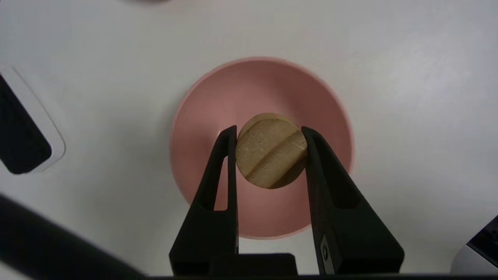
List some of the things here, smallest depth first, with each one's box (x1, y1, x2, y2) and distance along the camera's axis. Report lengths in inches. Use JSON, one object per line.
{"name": "pink bowl", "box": [170, 57, 354, 239], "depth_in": 9.5}
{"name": "black and white device", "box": [451, 216, 498, 276], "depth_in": 10.2}
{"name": "black and white device", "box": [0, 66, 65, 175], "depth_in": 11.2}

